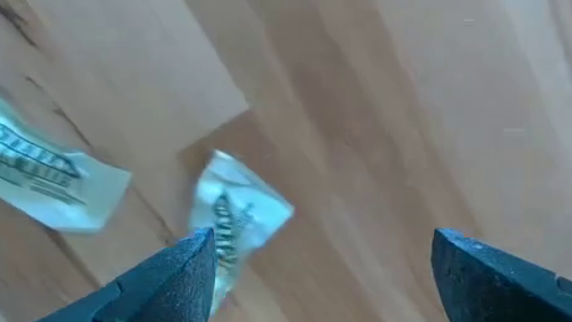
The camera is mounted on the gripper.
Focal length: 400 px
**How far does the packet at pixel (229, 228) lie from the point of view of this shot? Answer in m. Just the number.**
0.146

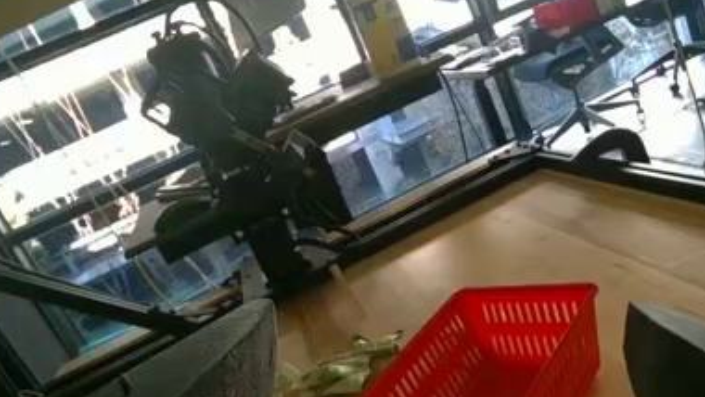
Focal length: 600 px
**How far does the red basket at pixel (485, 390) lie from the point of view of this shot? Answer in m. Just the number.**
0.401

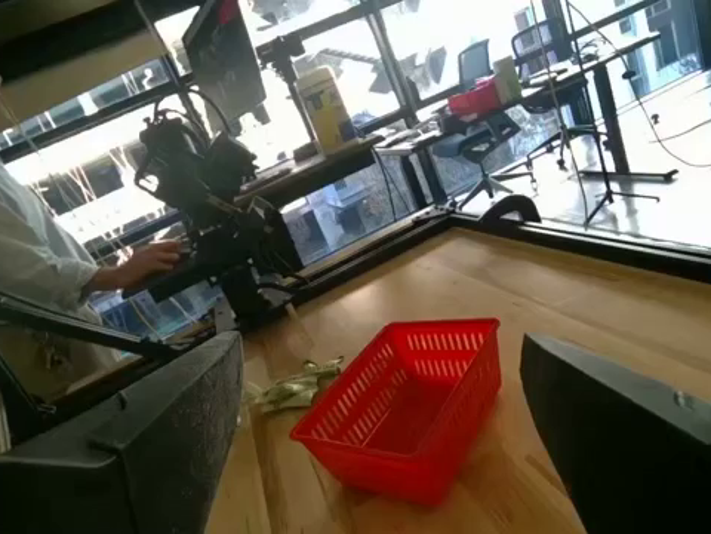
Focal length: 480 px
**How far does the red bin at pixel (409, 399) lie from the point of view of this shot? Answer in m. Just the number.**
0.418

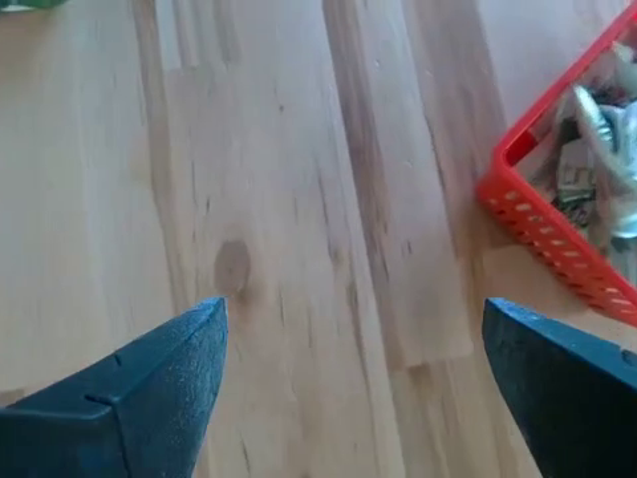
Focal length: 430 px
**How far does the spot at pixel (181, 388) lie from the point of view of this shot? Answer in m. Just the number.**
0.079

